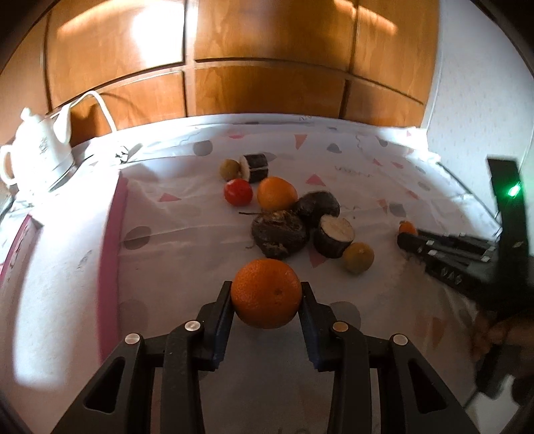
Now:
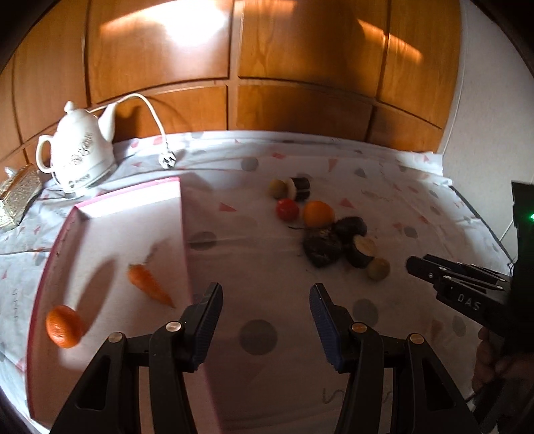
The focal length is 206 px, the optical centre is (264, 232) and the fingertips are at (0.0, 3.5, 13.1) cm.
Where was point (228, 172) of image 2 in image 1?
[178, 159]
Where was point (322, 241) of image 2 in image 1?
[275, 225]
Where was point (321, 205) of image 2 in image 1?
[278, 181]
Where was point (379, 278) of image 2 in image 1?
[360, 270]
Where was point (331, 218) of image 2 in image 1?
[293, 196]
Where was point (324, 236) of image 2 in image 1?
[278, 219]
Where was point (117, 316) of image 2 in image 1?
[53, 328]
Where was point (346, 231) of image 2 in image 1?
[309, 210]
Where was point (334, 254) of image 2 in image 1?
[294, 242]
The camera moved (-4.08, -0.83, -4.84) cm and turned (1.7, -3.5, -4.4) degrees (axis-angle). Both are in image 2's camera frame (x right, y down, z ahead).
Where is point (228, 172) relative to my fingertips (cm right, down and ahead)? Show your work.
Same point in image 1: (178, 159)
Lens distortion: too large to triangulate
Estimated depth: about 32.5 cm
Right of the camera: about -6.0 cm
Down from the camera: about -9.9 cm
From the fingertips = (right, down, depth) - fingertips = (-6.0, -9.9, 32.5) - (0.0, 3.5, 13.1) = (-6.0, -13.4, 19.4) cm
Between the fingers? no
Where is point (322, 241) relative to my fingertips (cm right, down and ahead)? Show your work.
Same point in image 1: (275, 225)
Lens distortion: small
Without the rotation = (275, 225) rotated by (-1.7, 3.5, 4.4) degrees = (288, 232)
Disparity in x = 288 - 322 = -34 px
Pixels from centre = 288 - 264 = 24 px
Depth = (focal length * move right - pixels from centre * move ahead) / disparity = (206 * (-4.08) - 24 * (-4.84)) / (-34) = (-840.48 - (-116.16)) / (-34) = -724.32 / (-34) = 21.3 cm
Right of the camera = (x - centre x) * depth / focal length = (322 - 264) * 21.3 / 206 = 6.0 cm
Down from the camera = (y - centre y) * depth / focal length = (241 - 232) * 21.3 / 206 = 0.9 cm
From the fingertips = (right, down, depth) - fingertips = (6.0, 0.9, 21.3) - (0.0, 3.5, 13.1) = (6.0, -2.6, 8.2) cm
Between the fingers? no
